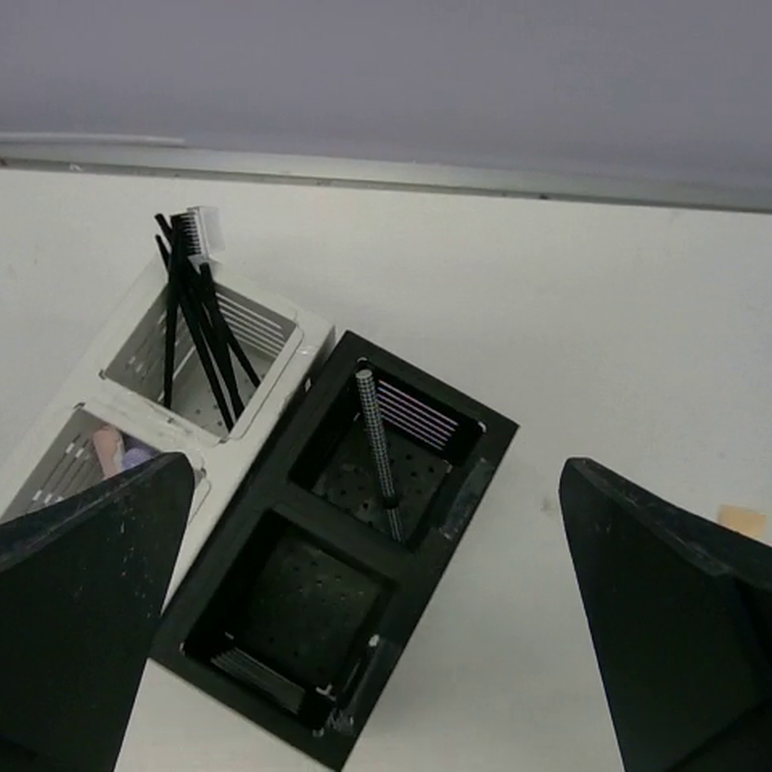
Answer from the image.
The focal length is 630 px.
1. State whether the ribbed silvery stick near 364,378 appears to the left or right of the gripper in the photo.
Left
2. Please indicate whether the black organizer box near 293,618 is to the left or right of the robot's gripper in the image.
Left
